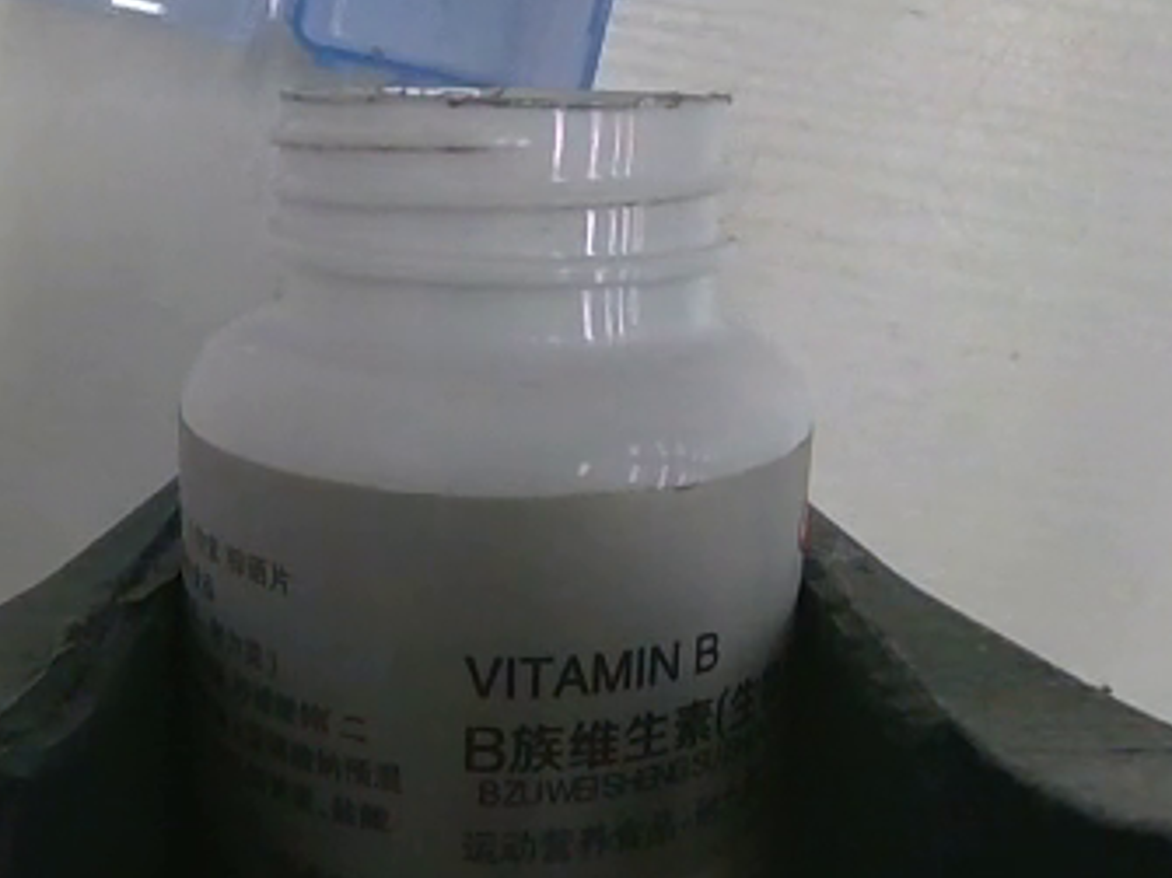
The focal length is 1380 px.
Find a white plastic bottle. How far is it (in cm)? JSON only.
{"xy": [495, 466], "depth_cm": 8.9}
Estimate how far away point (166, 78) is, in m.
0.190
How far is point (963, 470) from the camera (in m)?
0.207
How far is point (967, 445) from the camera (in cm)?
20.6
